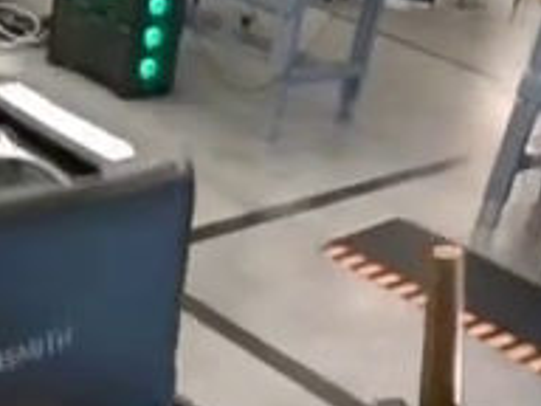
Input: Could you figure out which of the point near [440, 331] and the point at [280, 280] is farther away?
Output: The point at [280, 280].
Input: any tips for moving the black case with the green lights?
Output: Check for attached cables and power it down first, then lift it upright with support from below.
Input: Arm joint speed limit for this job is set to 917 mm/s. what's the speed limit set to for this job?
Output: 917 mm/s
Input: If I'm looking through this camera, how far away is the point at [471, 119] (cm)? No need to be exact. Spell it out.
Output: Four hundred eight centimetres.
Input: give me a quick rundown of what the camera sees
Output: It's an indoor workspace with a smooth grey floor crossed by dark lines, and a dark floor mat with an orange-and-white striped edge. A dark blue panel with partial pale lettering is at the lower left, with a black case showing green lights behind it. Grey legs of benches or stands are in the background, and a brownish upright post is in the foreground at the lower right.
